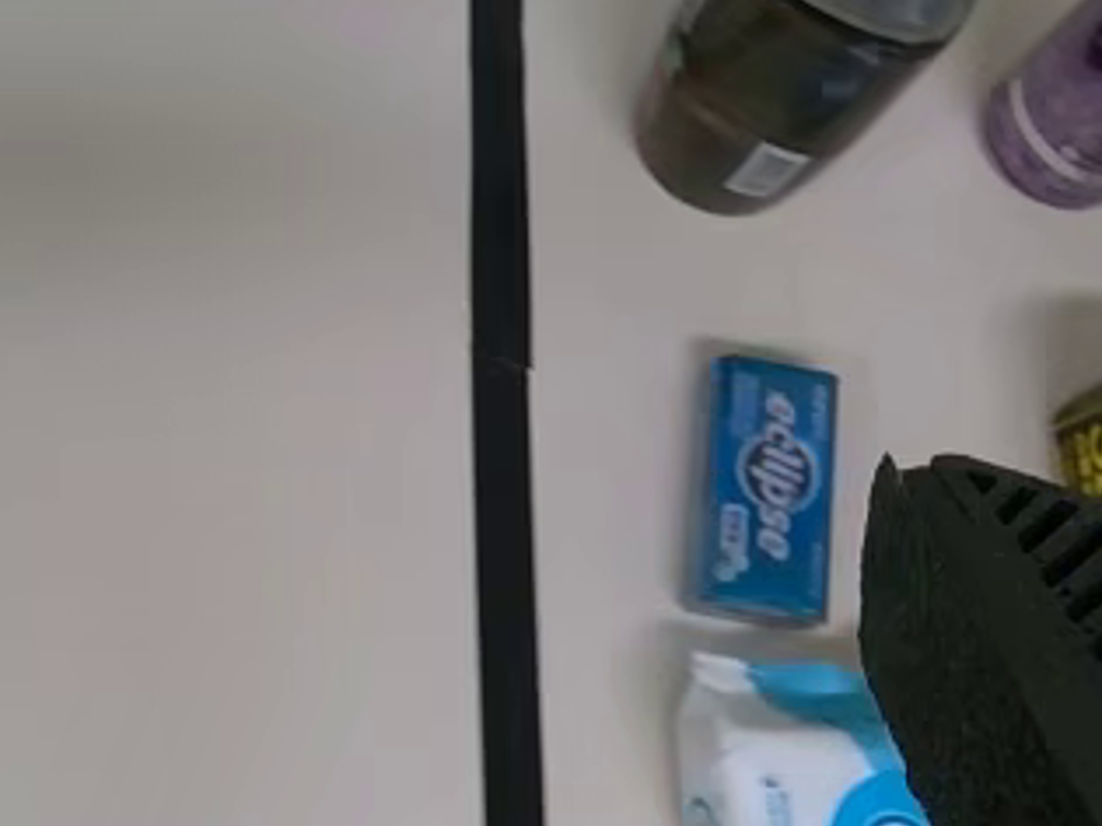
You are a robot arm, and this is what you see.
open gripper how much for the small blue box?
about 0.039 m
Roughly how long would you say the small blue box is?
about 0.081 m
